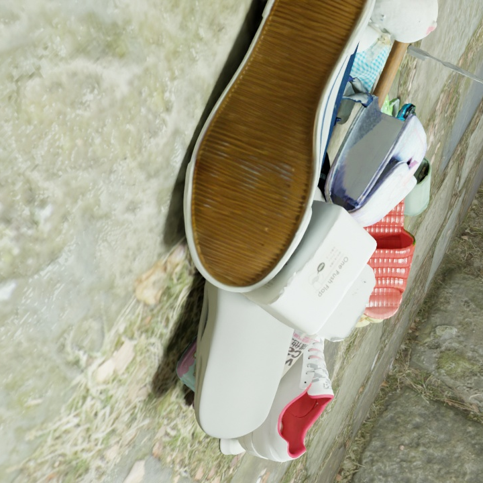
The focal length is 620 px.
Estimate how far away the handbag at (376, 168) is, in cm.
67.6
